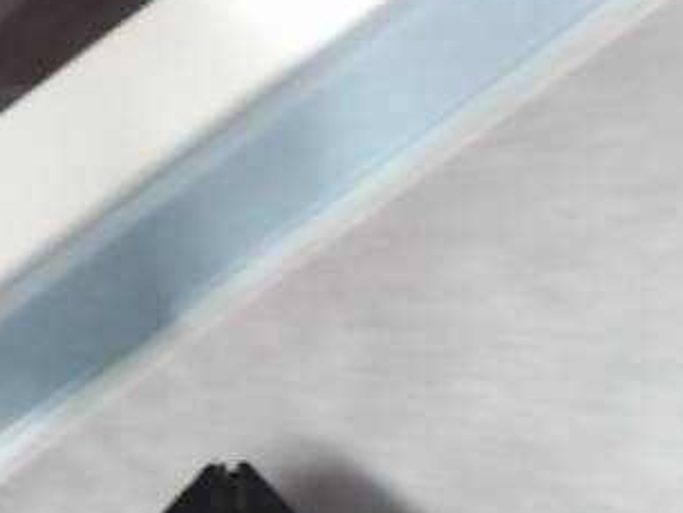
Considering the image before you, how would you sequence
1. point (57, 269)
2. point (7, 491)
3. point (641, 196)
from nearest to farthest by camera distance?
point (57, 269)
point (7, 491)
point (641, 196)

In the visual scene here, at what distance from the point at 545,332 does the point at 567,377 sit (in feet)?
0.038

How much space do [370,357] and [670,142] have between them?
0.247 ft

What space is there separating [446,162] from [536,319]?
0.128 feet

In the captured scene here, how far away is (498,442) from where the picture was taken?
220 mm

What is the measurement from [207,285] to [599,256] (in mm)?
102

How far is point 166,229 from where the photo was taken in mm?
146

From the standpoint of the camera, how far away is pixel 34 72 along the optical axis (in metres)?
0.181

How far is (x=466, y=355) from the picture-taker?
8.47 inches

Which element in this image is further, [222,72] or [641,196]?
[641,196]

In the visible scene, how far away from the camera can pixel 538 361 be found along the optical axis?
22.0 cm

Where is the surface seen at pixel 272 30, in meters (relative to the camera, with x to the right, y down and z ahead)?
(-0.010, -0.032, 0.147)

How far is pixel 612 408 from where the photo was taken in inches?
8.91

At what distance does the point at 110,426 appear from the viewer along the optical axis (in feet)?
0.652

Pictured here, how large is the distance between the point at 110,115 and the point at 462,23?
0.173ft

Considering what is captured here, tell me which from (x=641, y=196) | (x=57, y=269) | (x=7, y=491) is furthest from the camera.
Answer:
(x=641, y=196)

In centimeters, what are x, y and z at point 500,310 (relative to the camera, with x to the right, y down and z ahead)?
(3.3, 1.1, 21.5)

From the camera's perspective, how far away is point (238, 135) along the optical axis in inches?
5.79

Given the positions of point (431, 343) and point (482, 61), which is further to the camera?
point (431, 343)

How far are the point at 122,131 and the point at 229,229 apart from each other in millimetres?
21

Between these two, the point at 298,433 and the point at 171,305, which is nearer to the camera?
the point at 171,305

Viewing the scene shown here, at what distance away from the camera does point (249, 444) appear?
206mm

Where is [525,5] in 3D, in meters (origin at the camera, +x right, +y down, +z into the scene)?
(0.026, -0.036, 0.153)
